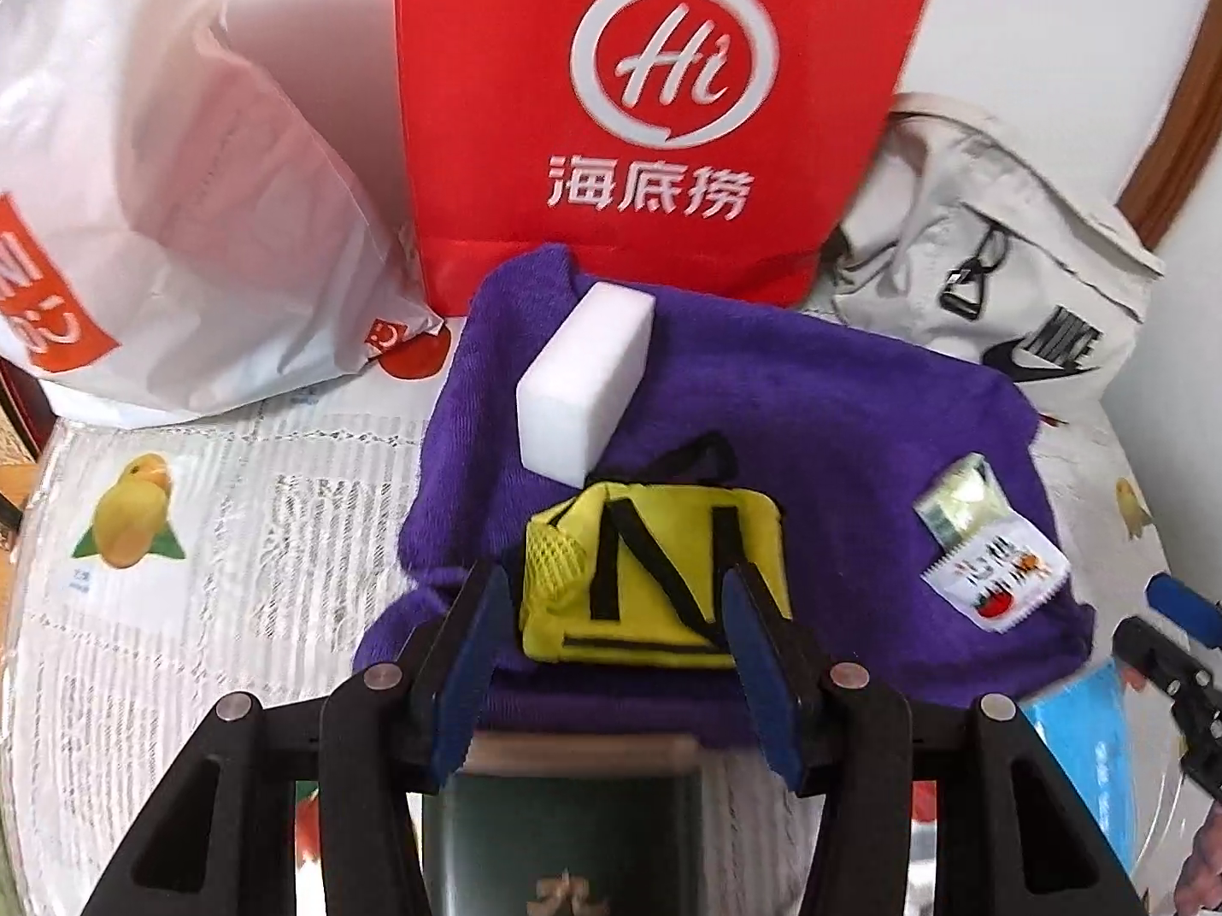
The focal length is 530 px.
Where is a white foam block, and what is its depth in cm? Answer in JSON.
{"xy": [578, 385], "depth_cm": 19.4}
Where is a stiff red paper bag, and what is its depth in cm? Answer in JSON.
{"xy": [649, 54], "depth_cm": 16.8}
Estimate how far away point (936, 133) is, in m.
0.216
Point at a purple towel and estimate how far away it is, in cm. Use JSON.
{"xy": [839, 424], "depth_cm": 27.9}
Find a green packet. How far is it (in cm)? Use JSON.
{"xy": [967, 497], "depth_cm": 23.6}
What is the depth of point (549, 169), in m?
0.213
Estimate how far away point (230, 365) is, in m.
0.188
